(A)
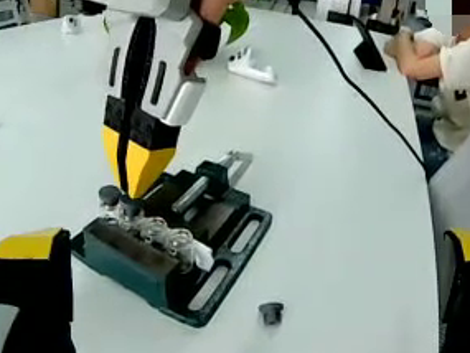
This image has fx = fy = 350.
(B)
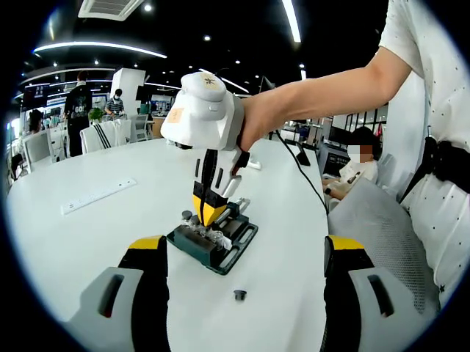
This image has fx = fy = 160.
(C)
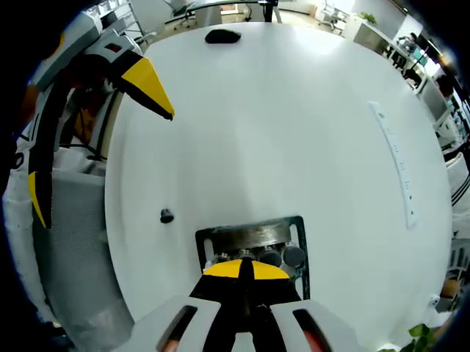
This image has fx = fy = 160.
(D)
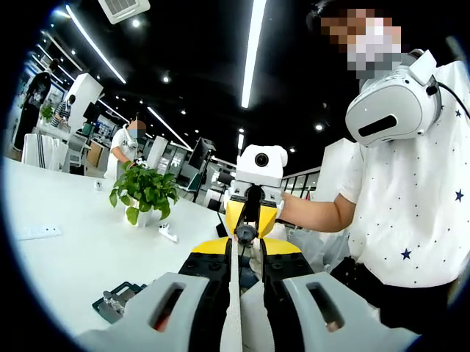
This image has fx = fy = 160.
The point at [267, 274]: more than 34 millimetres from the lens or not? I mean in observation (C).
Yes.

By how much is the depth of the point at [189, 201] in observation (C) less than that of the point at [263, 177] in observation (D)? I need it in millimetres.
41 millimetres.

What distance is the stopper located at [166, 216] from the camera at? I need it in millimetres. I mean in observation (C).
179 millimetres.

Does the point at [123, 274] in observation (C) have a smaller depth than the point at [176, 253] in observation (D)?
Yes.

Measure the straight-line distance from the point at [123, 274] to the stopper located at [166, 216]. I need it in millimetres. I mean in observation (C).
150 millimetres.

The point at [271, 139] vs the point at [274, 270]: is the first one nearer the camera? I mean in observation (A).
No.

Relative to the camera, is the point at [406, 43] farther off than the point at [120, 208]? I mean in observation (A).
Yes.

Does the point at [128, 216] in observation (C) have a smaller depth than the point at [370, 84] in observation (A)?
Yes.

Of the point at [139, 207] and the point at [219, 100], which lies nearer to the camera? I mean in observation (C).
The point at [139, 207].

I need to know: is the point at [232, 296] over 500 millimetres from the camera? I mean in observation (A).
No.

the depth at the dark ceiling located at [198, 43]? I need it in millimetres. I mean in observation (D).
1592 millimetres.

